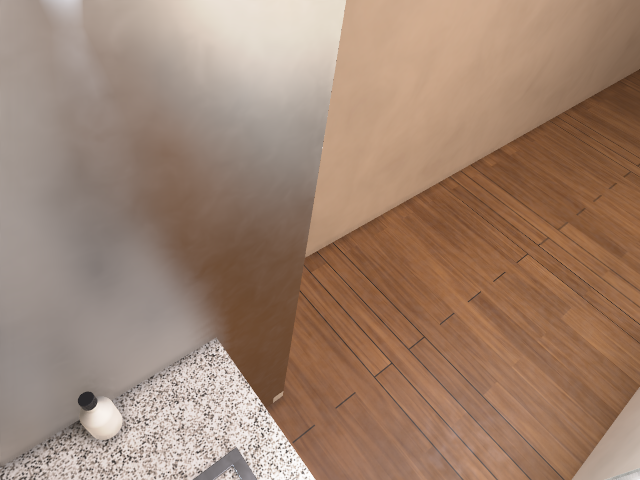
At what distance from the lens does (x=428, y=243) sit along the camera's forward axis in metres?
2.862

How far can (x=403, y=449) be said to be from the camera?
2.032 metres

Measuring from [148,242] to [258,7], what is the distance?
44.3 cm

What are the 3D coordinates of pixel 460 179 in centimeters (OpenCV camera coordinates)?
(106.2, -45.7, 331.3)

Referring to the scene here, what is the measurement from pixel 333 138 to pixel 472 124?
4.483ft

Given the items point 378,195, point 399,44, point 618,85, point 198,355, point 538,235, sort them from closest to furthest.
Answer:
point 198,355
point 399,44
point 378,195
point 538,235
point 618,85

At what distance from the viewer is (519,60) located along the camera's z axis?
2.744 meters

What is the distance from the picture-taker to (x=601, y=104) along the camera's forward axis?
4302 millimetres

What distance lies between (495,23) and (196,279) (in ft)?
6.945

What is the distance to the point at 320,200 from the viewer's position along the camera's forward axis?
2322mm

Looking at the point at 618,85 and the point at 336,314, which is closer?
the point at 336,314

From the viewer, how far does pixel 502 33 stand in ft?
7.800

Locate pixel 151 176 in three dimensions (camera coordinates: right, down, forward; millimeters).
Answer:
(-272, -102, 707)

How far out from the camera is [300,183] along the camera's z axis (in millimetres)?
994

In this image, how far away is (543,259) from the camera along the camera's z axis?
114.09 inches

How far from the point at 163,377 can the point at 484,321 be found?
1942mm

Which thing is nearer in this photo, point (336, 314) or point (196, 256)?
point (196, 256)

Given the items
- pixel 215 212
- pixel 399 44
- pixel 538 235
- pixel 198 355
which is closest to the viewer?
pixel 215 212

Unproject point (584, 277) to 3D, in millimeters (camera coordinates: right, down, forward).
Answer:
(1715, 243, 2842)

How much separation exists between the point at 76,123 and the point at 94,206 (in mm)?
148

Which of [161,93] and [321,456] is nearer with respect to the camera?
[161,93]

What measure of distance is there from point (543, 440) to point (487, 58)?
6.650 feet

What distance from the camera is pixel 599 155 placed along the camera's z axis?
374.2 cm
